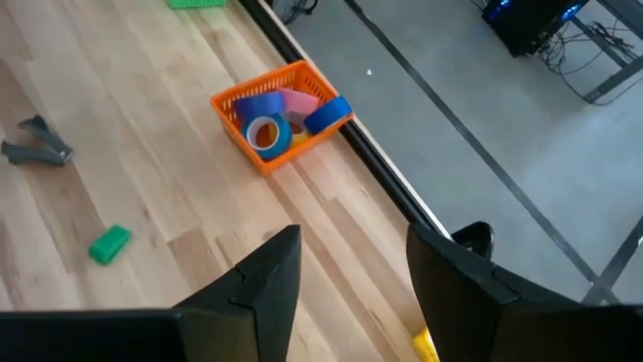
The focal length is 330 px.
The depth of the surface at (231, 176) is 0.41m.
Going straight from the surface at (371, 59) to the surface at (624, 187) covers 1.80m.
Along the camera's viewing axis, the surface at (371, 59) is 1.92m out.
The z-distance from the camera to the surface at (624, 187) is 2.05m.
